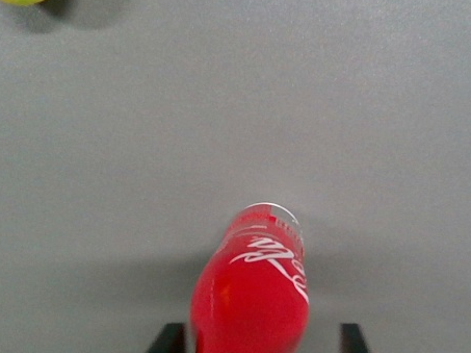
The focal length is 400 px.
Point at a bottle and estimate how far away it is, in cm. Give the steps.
Location: (249, 311)
Opposite edges: (190, 323), (298, 339)
Apparent size = √((298 − 190)² + (339 − 323)²) = 109 px
Physical size ≈ 3.9 cm
Depth = focal length × physical size / apparent size = 400 × 3.9 / 109 = 14.3 cm
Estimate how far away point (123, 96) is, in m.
0.259
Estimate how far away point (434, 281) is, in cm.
28.9
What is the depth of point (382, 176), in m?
0.273
